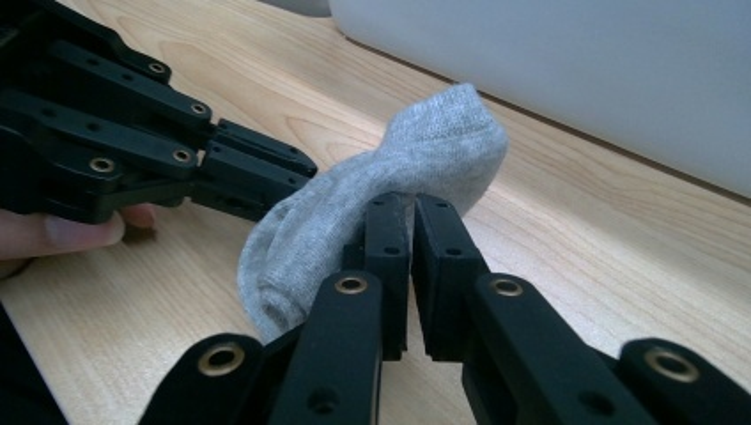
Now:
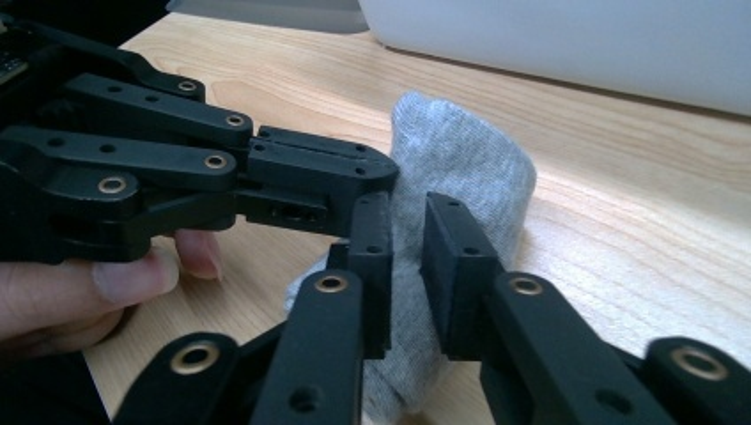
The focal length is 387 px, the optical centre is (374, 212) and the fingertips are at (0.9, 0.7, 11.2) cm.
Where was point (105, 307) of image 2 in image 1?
[49, 250]
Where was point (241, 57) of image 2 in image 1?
[194, 19]
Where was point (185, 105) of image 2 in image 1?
[156, 88]
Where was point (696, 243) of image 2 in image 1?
[584, 249]
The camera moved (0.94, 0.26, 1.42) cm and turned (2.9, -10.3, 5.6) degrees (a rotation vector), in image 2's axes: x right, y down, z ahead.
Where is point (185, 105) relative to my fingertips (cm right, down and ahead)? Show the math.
In image 1: (156, 88)
Lens distortion: small
Without the rotation = (156, 88) rotated by (-2.9, 10.3, -5.6) degrees = (233, 135)
Disparity in x = 233 - 185 = 48 px
Pixels from centre = 233 - 374 = -141 px
Depth = (focal length * move right - pixels from centre * move ahead) / disparity = (387 * 0.94 - (-141) * 1.42) / 48 = (363.78 - (-200.22)) / 48 = 564 / 48 = 11.8 cm
Right of the camera = (x - centre x) * depth / focal length = (185 - 374) * 11.8 / 387 = -5.8 cm
Down from the camera = (y - centre y) * depth / focal length = (105 - 212) * 11.8 / 387 = -3.3 cm
From the fingertips = (right, down, depth) - fingertips = (-5.8, -3.3, 11.8) - (0.9, 0.7, 11.2) = (-6.7, -4.0, 0.6) cm
Would the fingertips close on that exact spot? no
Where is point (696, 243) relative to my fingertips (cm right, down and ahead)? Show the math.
In image 1: (584, 249)
Lens distortion: small
Without the rotation = (584, 249) rotated by (-2.9, 10.3, -5.6) degrees = (691, 248)
Disparity in x = 691 - 696 = -5 px, too small to triangulate
Estimated depth: about 11.1 cm
Right of the camera: about 9.4 cm
Down from the camera: about 0.9 cm
From the fingertips = (right, down, depth) - fingertips = (9.4, 0.9, 11.1) - (0.9, 0.7, 11.2) = (8.5, 0.2, -0.1) cm
Would the fingertips close on that exact spot? no
